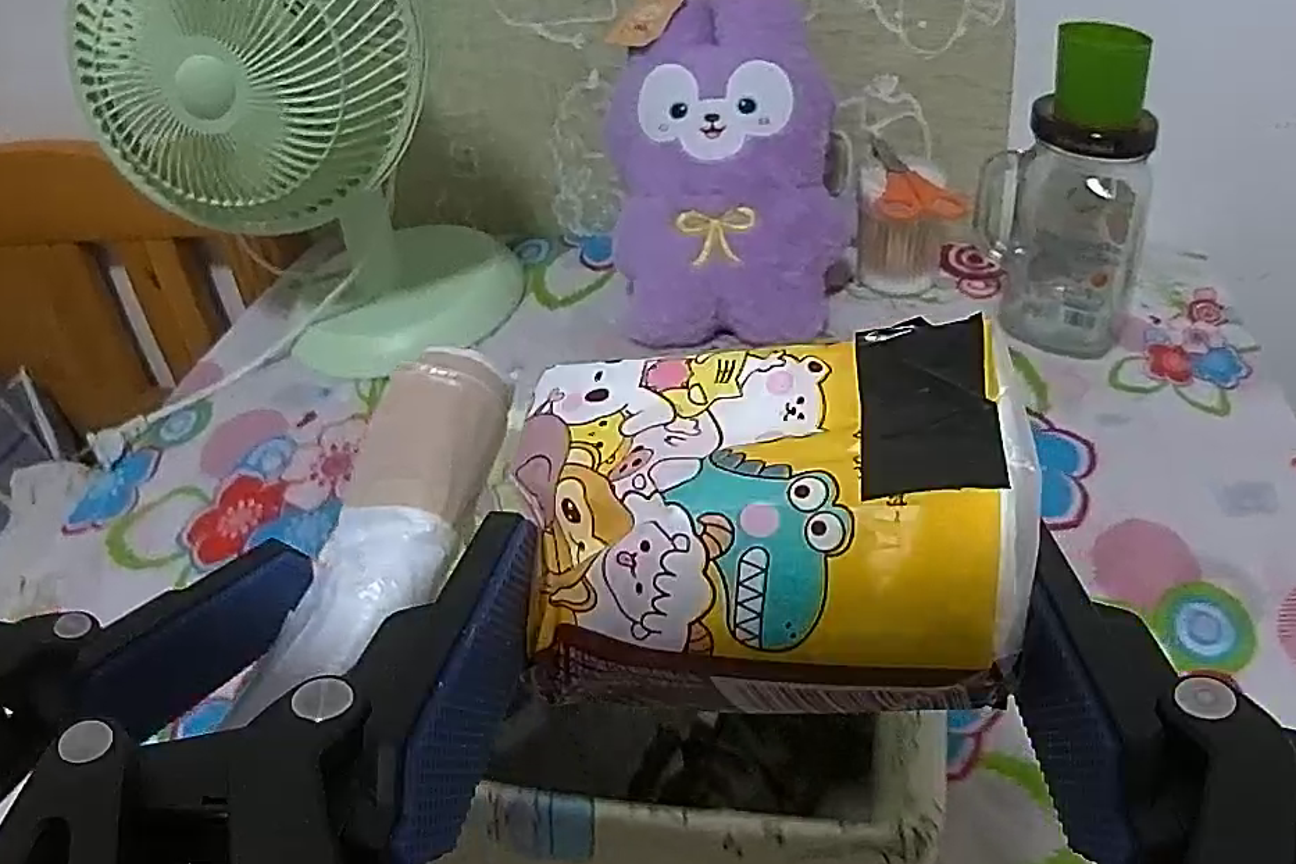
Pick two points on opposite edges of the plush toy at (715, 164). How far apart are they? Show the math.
Physical size ~ 12.4 cm
Opposite edges: (617, 171), (826, 157)
Size in the image = sqrt((826 - 617)**2 + (171 - 157)**2) = 209 px
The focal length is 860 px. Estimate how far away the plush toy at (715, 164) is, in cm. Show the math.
Distance from the camera = focal length * physical size / size in the image = 860 * 12.4 / 209 = 51.0 cm
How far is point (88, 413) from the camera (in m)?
0.794
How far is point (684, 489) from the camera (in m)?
0.106
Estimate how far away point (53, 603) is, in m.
0.325
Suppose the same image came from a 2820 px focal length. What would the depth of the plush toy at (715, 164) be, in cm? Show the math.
Distance from the camera = focal length * physical size / size in the image = 2820 * 12.4 / 209 = 167.3 cm
